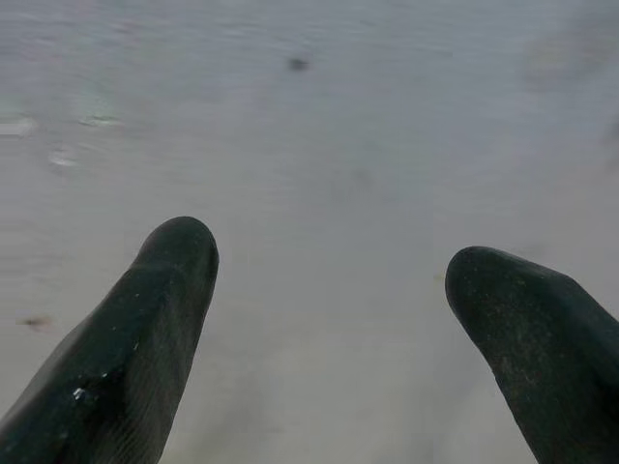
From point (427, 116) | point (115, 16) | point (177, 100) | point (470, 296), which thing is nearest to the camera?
point (470, 296)

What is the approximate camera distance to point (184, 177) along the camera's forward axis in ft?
0.759

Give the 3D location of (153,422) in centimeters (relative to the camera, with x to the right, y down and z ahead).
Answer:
(-2.7, 3.3, 6.6)

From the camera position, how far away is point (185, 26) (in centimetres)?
18.6

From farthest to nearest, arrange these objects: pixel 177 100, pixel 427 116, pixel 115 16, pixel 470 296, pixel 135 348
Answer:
pixel 427 116 > pixel 177 100 > pixel 115 16 > pixel 470 296 > pixel 135 348

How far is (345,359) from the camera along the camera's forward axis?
36.2cm

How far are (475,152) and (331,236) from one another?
0.111 meters

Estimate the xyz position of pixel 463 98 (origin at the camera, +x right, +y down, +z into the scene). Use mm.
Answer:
(90, -79, 233)

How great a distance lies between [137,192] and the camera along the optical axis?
0.761 ft

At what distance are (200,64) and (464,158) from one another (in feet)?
0.564

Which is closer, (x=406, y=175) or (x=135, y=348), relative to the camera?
(x=135, y=348)

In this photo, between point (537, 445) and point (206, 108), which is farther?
point (206, 108)

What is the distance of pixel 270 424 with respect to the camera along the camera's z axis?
0.409 metres

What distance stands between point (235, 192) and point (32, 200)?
0.115 m

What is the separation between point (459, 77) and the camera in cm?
22.5

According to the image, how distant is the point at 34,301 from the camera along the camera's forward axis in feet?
0.870

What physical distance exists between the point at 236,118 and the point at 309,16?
2.53 inches

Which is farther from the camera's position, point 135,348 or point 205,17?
point 205,17

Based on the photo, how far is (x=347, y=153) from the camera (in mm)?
242

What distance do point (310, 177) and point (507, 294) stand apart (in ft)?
0.585

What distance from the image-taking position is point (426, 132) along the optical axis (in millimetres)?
242

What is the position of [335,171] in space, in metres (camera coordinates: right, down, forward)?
(0.015, -0.037, 0.248)

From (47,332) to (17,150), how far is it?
0.471 feet
